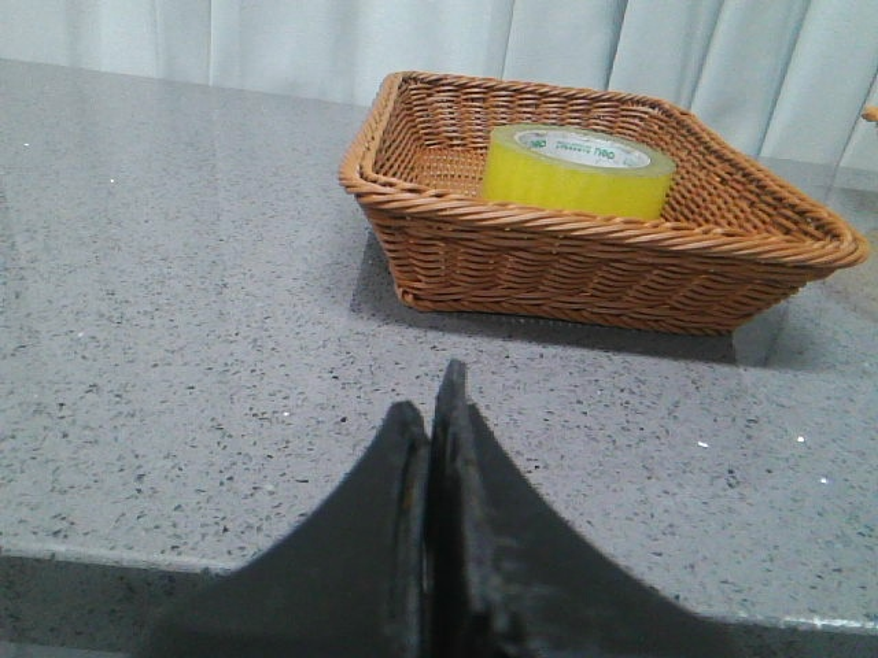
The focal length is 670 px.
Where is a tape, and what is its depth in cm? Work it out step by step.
Pixel: (541, 165)
Edges: (487, 158), (670, 183)
Size in the image = sqrt((670 - 487)^2 + (183 - 158)^2) = 185 px
Real size ≈ 10.5 cm
Distance = focal length * real size / size in the image = 670 * 10.5 / 185 = 38.0 cm
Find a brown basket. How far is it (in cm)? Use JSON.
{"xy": [738, 239], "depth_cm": 28.4}
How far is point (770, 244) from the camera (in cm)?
28.5
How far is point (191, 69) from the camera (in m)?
0.738
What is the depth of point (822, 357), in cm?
34.2
